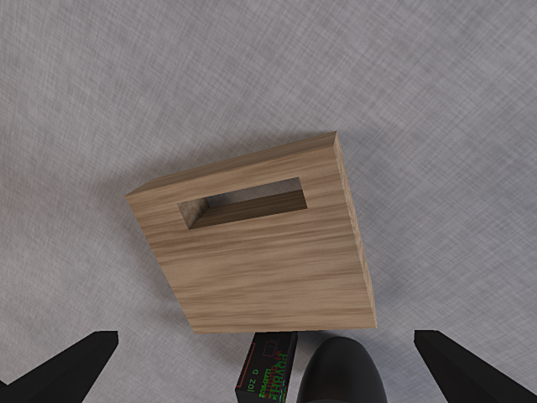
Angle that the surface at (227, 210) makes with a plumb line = 0 deg
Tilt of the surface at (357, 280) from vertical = 90 deg
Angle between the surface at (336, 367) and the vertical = 6 deg
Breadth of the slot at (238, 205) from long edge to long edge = 0.6 inches
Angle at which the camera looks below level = 61 deg
